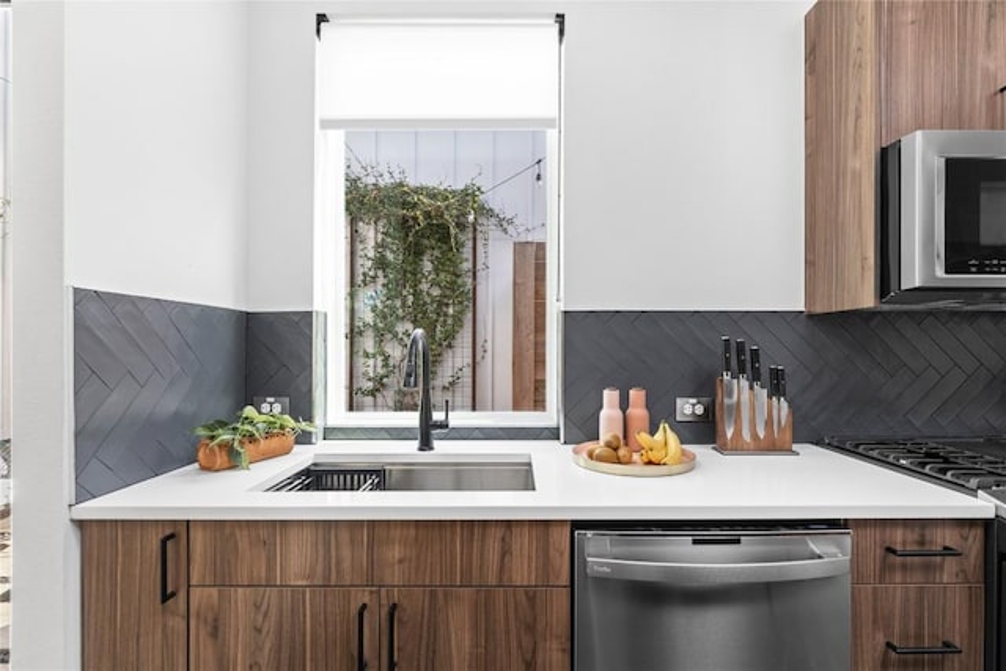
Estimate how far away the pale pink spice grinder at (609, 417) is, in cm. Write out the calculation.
Edges: (606, 387), (606, 439)
Physical size: about 16.6 cm
Size in the image = 439 - 387 = 52 px
Focal length: about 630 px
Depth = focal length * physical size / size in the image = 630 * 16.6 / 52 = 201.1 cm
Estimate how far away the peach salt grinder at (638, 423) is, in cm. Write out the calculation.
Edges: (636, 387), (638, 450)
Physical size: about 20.3 cm
Size in the image = sqrt((638 - 636)^2 + (450 - 387)^2) = 63 px
Depth = focal length * physical size / size in the image = 630 * 20.3 / 63 = 203.0 cm
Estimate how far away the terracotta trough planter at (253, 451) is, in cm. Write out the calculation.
Edges: (196, 456), (293, 448)
Physical size: about 28.6 cm
Size in the image = sqrt((293 - 196)^2 + (456 - 448)^2) = 97 px
Depth = focal length * physical size / size in the image = 630 * 28.6 / 97 = 185.8 cm
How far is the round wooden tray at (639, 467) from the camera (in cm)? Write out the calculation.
Edges: (572, 452), (696, 464)
Physical size: about 33.9 cm
Size in the image = sqrt((696 - 572)^2 + (464 - 452)^2) = 125 px
Depth = focal length * physical size / size in the image = 630 * 33.9 / 125 = 170.9 cm
